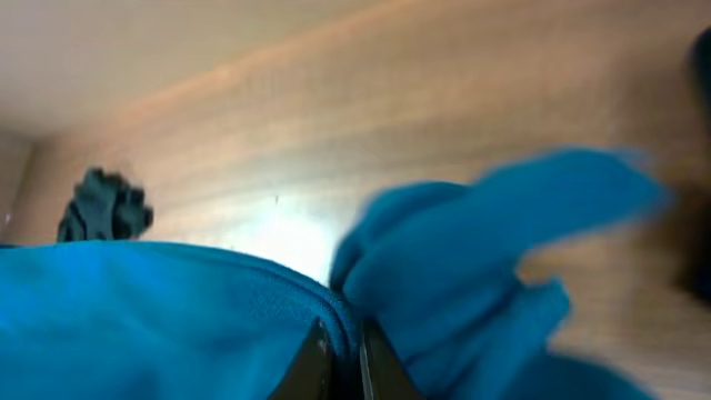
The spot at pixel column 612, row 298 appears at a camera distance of 256 mm.
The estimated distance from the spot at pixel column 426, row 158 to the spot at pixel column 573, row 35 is 173 mm.
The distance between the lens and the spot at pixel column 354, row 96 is 427 mm.
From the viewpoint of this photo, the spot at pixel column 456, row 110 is 360 mm away.
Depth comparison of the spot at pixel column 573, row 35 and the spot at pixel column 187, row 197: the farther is the spot at pixel column 187, row 197.
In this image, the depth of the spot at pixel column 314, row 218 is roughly 400 mm.
